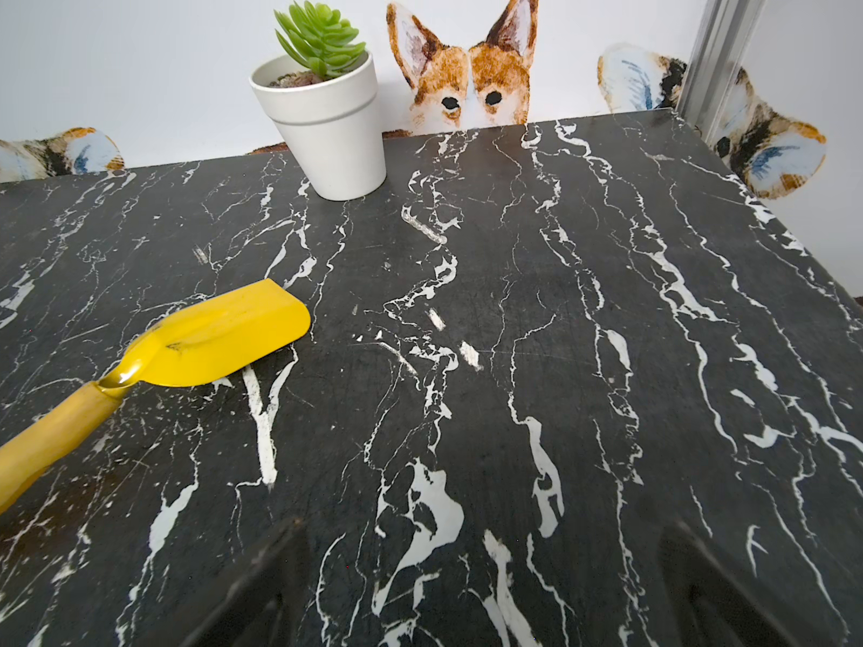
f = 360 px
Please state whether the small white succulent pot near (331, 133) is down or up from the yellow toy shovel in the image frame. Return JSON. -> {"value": "up"}
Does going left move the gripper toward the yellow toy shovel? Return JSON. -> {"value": true}
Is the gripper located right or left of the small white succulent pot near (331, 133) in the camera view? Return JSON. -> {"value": "right"}
